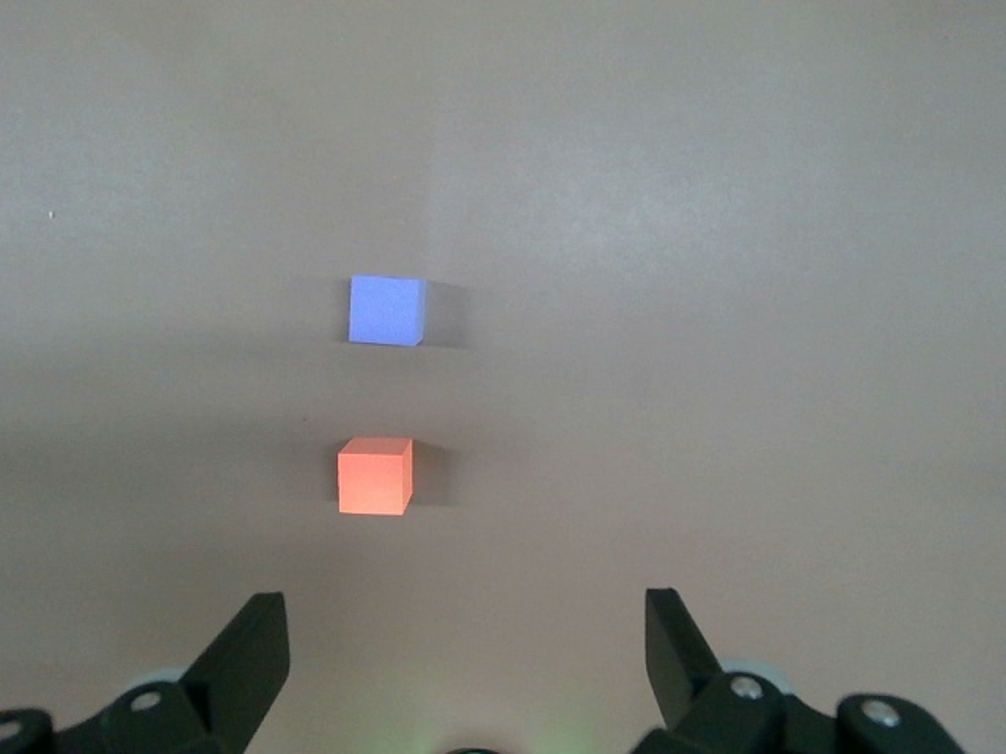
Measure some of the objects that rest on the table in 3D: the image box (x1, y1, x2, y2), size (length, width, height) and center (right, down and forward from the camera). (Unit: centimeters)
1. orange cube: [338, 437, 413, 515]; [6.8, 6.8, 6.1]; [-12.2, 9.2, 61.3] cm

